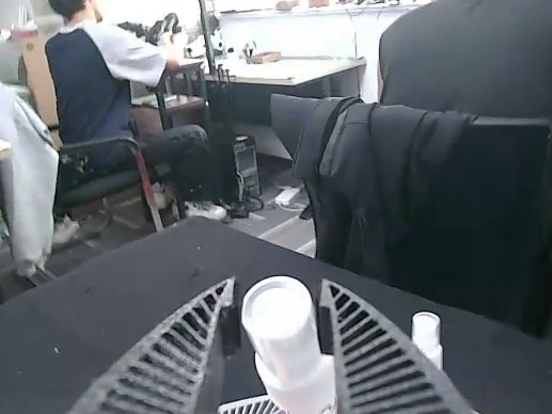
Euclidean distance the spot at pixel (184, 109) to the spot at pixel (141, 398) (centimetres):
239.8
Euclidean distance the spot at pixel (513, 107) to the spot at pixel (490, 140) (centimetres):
8.3
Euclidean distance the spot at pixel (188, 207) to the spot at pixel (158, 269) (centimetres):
164.0
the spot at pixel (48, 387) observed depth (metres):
0.497
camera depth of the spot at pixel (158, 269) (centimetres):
66.7
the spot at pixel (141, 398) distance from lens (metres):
0.089
